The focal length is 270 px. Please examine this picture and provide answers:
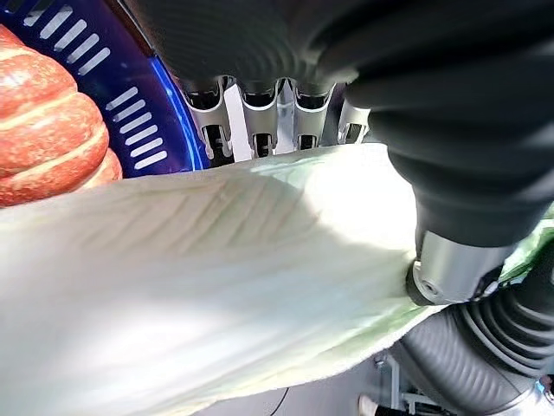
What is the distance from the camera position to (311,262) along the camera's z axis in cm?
11.2

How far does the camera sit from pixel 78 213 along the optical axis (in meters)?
0.112

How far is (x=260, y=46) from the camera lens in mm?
64

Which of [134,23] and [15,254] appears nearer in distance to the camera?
[15,254]

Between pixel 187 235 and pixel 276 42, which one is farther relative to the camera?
pixel 187 235

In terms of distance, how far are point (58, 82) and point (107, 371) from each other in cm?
26.1

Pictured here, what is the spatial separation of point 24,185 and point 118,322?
222 millimetres

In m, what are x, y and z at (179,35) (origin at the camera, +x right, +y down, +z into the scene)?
(-0.025, -0.046, 0.067)

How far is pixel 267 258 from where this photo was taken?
111mm

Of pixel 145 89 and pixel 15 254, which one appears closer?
pixel 15 254

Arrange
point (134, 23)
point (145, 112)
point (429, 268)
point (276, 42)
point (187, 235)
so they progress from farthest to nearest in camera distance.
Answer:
1. point (145, 112)
2. point (134, 23)
3. point (187, 235)
4. point (429, 268)
5. point (276, 42)

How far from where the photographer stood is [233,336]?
0.097 m

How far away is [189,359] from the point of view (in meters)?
0.094

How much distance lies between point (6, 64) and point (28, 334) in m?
0.235

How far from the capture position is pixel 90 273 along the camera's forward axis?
0.103m

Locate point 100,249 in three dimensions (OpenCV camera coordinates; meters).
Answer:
(-0.071, 0.010, 0.107)

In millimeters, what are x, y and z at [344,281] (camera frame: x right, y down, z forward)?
(25, 23, 110)

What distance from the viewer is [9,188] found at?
0.229m

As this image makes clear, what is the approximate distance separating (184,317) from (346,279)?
0.064m

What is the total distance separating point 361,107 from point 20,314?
13.0 cm

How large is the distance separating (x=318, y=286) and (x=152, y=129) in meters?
0.318

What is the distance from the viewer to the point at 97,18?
26.7 cm

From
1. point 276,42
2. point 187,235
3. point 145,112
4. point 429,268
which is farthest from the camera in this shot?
point 145,112
